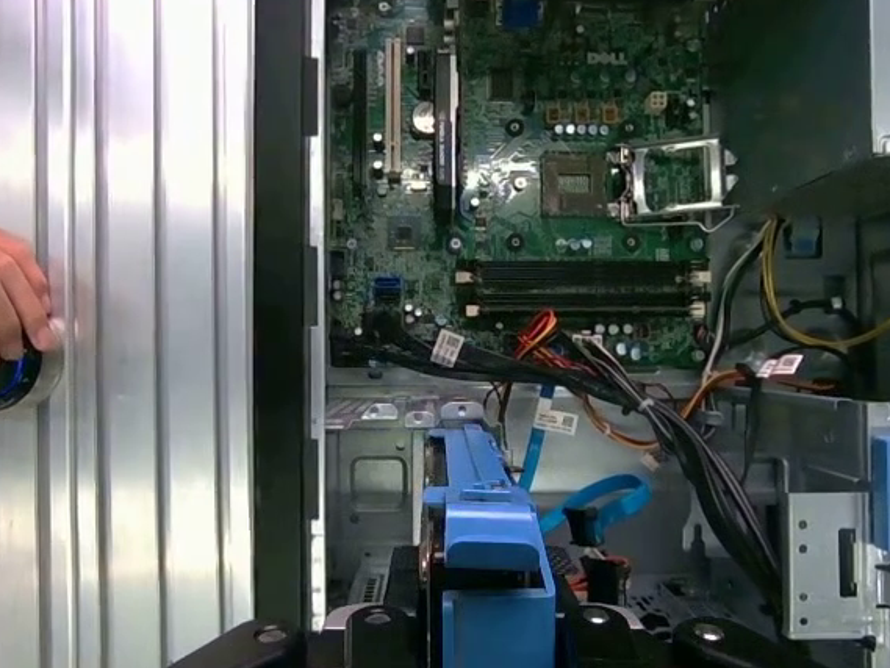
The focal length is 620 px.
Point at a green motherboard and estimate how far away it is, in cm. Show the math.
Location: (573, 86)
Edge pixels: (516, 331), (519, 31)
Apparent span = √((519 - 516)² + (331 - 31)²) = 300 px
Real span ≈ 19.7 cm
Distance from the camera = focal length · real span / apparent span = 620 · 19.7 / 300 = 40.7 cm
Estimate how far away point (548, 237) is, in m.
0.40
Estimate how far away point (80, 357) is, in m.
0.41
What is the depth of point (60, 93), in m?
0.41
